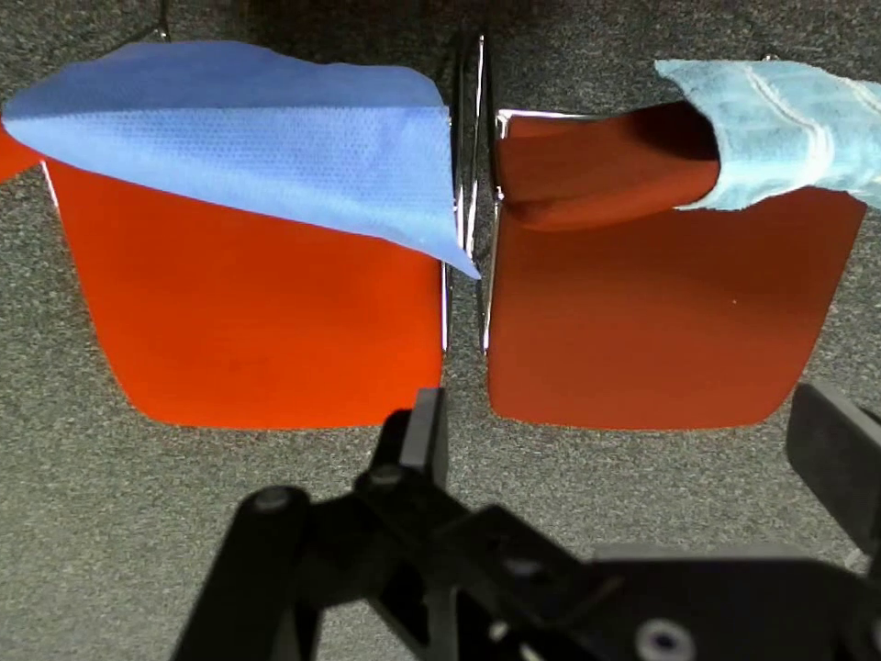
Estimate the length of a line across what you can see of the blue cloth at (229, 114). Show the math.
Real span ~ 25.7 cm
Endpoints: (63, 69), (451, 175)
Span in pixels = sqrt((451 - 63)**2 + (175 - 69)**2) = 402 px
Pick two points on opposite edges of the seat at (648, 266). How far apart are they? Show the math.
Real span ~ 43.4 cm
Endpoints: (492, 257), (839, 278)
Span in pixels = sqrt((839 - 492)**2 + (278 - 257)**2) = 348 px
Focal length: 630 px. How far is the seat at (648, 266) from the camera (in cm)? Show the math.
Distance from the camera = focal length * real span / span in pixels = 630 * 43.4 / 348 = 78.6 cm
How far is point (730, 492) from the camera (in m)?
1.674
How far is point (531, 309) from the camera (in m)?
0.794
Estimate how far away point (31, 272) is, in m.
1.237
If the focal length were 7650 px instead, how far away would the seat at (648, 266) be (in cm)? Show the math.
Distance from the camera = focal length * real span / span in pixels = 7650 * 43.4 / 348 = 954.1 cm
